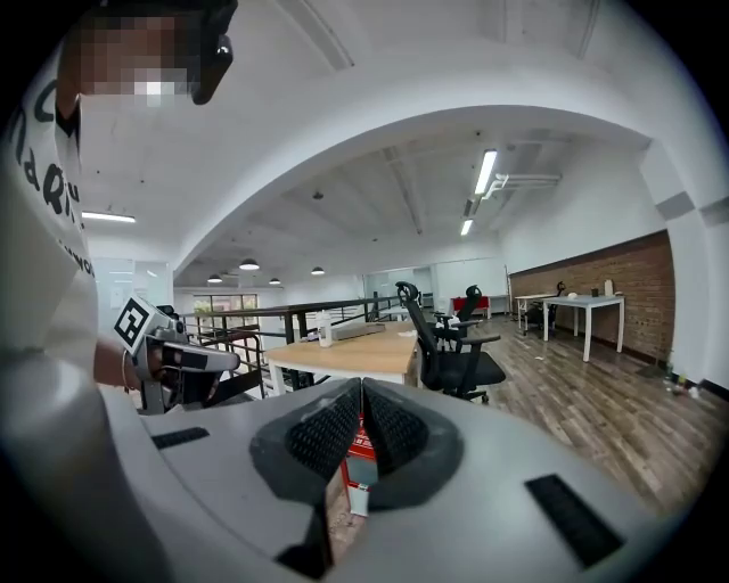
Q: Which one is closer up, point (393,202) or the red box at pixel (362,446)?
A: the red box at pixel (362,446)
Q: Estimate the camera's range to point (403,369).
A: 594 mm
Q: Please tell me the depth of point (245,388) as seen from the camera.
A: 1036 mm
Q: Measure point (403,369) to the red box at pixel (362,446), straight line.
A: 308 mm
